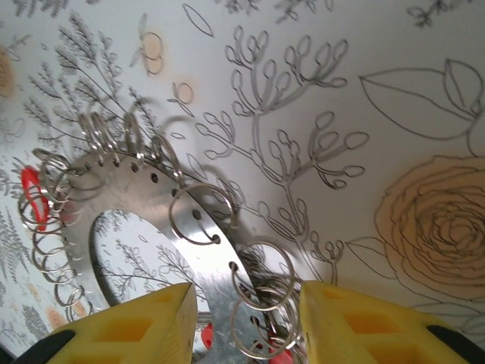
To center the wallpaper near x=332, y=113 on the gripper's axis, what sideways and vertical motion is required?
Needs 0.9 in to the right and 2.2 in up to point at the wallpaper near x=332, y=113.
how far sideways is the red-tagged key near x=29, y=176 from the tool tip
Something like 5.2 in to the left.
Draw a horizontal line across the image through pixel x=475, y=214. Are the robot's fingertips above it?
No.
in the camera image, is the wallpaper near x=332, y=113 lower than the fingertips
No.
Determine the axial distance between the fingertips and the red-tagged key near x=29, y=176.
3.8 in forward.
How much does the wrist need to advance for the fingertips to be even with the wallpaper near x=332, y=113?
Approximately 0.3 in.
